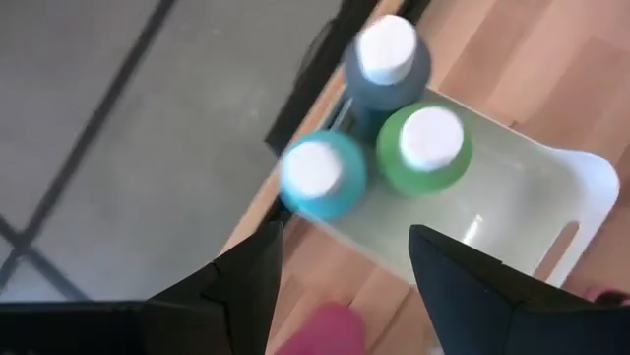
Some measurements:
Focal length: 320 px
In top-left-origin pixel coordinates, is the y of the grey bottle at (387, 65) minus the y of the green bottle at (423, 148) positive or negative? negative
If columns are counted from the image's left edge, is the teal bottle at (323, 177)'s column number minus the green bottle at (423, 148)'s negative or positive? negative
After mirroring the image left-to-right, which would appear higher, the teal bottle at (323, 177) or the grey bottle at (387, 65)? the grey bottle
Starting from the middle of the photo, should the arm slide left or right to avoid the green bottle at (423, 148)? left
